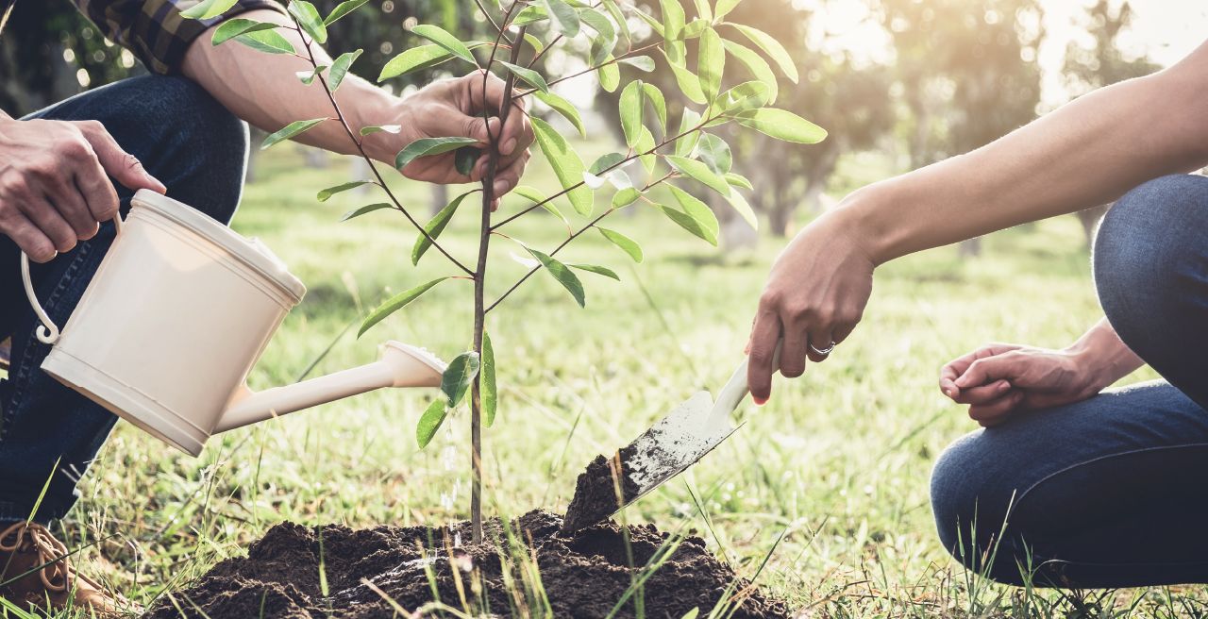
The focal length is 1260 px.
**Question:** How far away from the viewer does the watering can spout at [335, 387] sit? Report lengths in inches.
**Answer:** The camera is 43.0 in from the watering can spout at [335, 387].

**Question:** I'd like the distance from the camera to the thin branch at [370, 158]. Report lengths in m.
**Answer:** About 1.122 m from the camera.

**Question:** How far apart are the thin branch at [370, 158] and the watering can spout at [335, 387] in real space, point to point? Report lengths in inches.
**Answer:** Around 8.1 in.

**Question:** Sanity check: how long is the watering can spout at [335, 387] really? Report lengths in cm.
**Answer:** I'd guess 20.7 cm.

